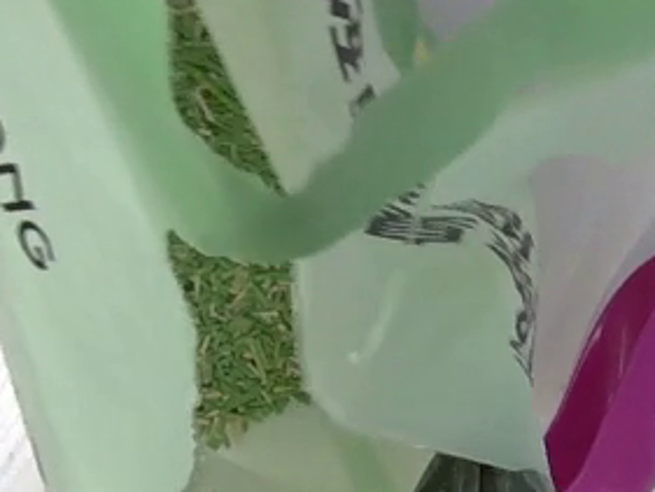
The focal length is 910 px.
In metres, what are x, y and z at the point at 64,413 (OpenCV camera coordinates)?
(-0.040, 0.027, 0.149)

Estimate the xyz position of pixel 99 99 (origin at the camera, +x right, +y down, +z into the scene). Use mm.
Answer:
(-28, -18, 126)

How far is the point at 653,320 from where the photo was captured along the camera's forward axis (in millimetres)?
326

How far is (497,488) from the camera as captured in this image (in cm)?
10.9

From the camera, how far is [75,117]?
12.8cm

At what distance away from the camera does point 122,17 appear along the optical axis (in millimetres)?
128

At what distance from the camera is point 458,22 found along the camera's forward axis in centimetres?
39.2

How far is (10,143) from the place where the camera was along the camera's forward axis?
0.438 feet

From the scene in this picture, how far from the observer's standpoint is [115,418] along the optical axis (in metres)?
0.147

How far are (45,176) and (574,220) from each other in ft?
0.947

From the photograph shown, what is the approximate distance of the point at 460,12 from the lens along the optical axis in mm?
392

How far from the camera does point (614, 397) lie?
0.327 m

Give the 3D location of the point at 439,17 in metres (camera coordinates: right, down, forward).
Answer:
(0.048, -0.096, 0.392)
